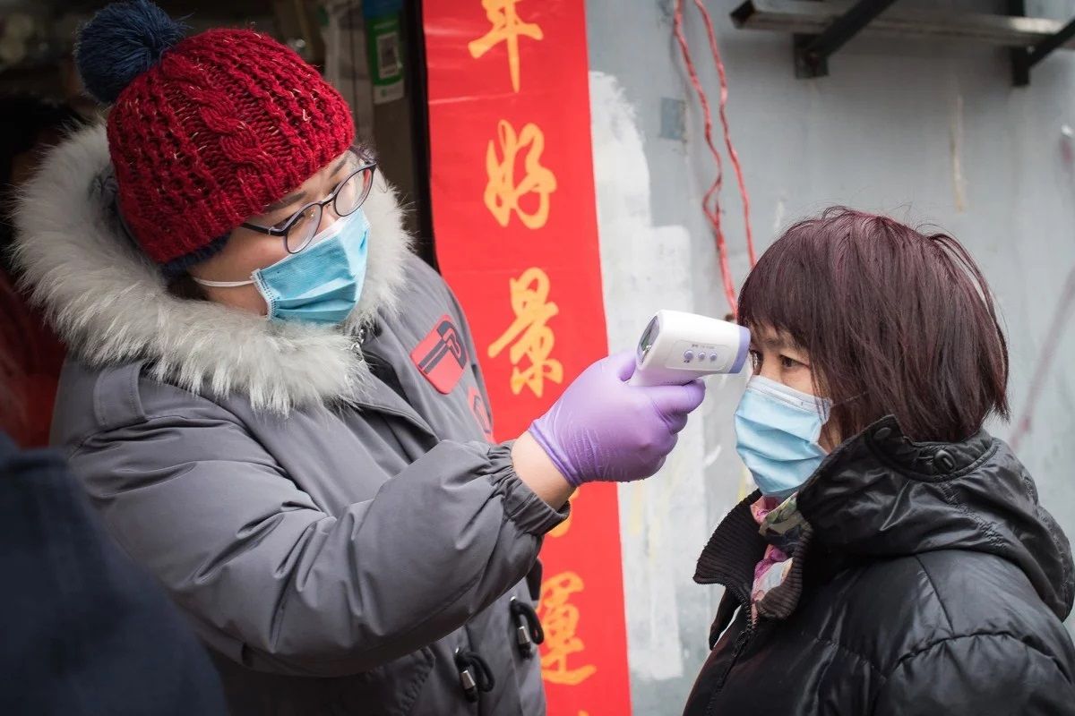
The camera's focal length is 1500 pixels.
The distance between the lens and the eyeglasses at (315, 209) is 131.5 cm.
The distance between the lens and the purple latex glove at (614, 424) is 116.9 cm.
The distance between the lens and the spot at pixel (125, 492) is 118.9 cm.
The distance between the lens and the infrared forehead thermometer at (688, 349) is 116.9 cm.
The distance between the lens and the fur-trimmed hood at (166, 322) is 126.0 cm.
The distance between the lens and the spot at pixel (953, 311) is 113.3 cm.
